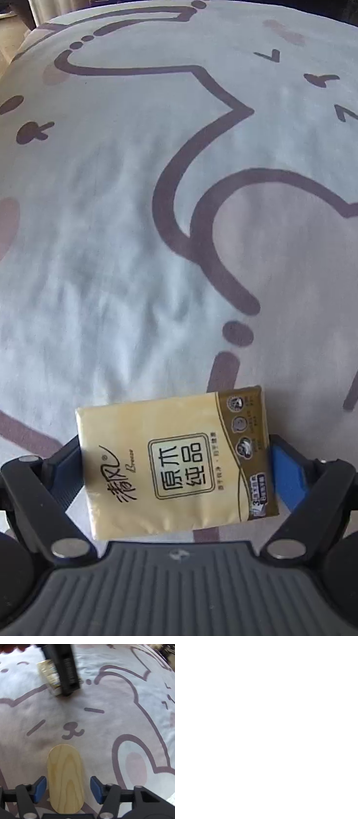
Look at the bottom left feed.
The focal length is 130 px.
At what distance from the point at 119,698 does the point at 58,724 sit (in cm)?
13.9

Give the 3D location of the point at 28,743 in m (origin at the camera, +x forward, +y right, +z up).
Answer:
(0.192, -0.093, -0.018)

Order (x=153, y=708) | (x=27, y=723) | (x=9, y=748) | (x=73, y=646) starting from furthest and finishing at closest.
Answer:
(x=73, y=646)
(x=153, y=708)
(x=27, y=723)
(x=9, y=748)

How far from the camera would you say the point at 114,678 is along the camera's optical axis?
28.6 cm

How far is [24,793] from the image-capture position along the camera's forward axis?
2.78 inches

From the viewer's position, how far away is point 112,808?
0.06m

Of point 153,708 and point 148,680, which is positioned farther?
point 148,680

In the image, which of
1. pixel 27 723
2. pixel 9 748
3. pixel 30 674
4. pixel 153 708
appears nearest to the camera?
pixel 9 748

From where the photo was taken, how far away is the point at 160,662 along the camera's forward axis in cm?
38.1

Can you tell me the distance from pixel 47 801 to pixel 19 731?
0.12 meters

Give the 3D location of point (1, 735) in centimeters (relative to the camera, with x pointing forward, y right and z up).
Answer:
(18.5, -14.5, -0.4)

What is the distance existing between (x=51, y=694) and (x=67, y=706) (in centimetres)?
4.1

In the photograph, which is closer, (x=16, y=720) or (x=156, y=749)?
(x=16, y=720)

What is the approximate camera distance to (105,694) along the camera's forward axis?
26.0cm

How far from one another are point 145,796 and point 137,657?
0.42m

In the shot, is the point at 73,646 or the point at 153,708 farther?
the point at 73,646

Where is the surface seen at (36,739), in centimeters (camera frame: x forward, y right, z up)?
(19.8, -8.2, -1.1)

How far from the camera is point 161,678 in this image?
1.124 feet

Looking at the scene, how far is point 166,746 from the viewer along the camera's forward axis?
0.845 feet

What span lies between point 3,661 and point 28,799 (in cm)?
33.8

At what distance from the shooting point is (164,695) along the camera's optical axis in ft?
1.03

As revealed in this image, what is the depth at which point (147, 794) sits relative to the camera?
77mm

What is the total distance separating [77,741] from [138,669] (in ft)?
0.93
